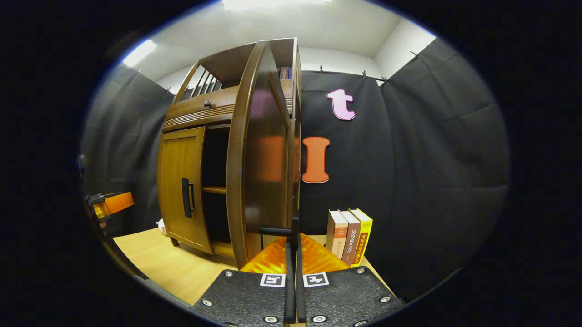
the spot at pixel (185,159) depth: 38.0 cm
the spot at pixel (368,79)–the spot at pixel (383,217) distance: 133.8 cm
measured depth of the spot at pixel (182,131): 38.4 cm
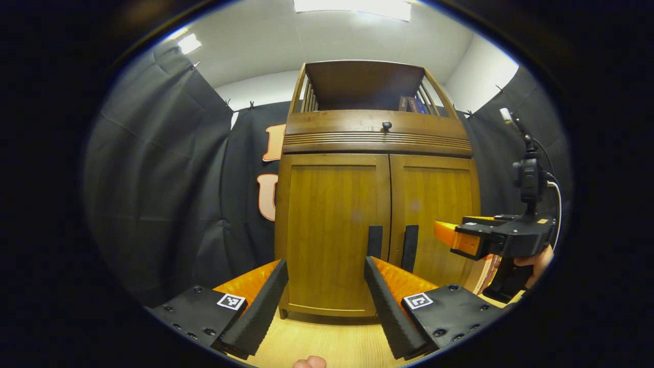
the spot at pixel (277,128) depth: 106.8 cm
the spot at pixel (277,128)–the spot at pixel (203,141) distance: 55.5 cm
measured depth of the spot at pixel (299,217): 34.9 cm
